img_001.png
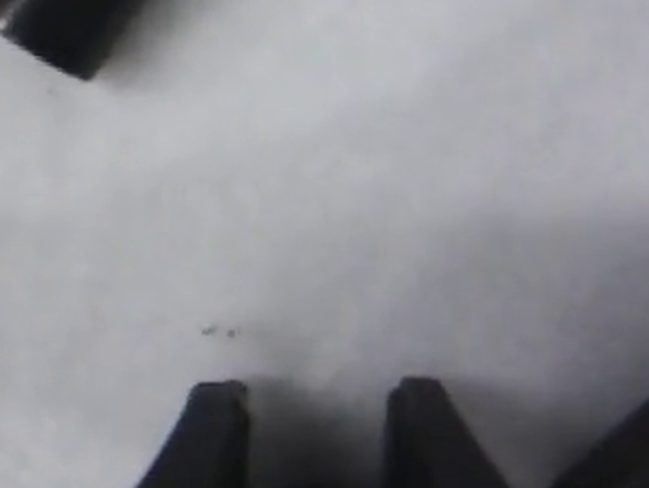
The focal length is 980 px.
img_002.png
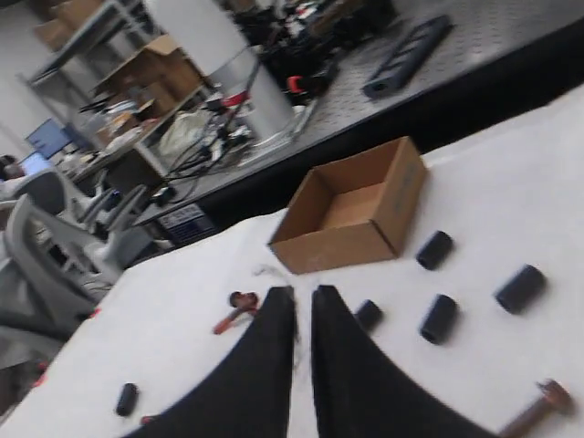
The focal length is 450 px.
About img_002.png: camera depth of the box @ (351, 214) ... 22 inches
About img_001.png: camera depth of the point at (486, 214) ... 5 inches
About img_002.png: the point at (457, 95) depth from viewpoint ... 22 inches
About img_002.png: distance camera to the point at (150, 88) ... 144 inches
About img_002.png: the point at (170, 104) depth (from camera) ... 147 inches
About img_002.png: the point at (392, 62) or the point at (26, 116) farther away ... the point at (26, 116)
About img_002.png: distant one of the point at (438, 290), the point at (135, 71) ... the point at (135, 71)
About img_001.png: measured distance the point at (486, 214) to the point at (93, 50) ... 2 inches
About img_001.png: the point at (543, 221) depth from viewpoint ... 5 inches
